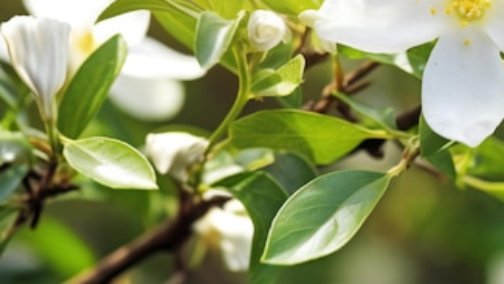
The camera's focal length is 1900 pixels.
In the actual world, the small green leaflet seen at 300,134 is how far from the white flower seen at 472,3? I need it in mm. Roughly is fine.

33 mm

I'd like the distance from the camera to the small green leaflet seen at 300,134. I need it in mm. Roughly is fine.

282 mm

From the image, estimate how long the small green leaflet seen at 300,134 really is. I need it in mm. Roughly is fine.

23 mm

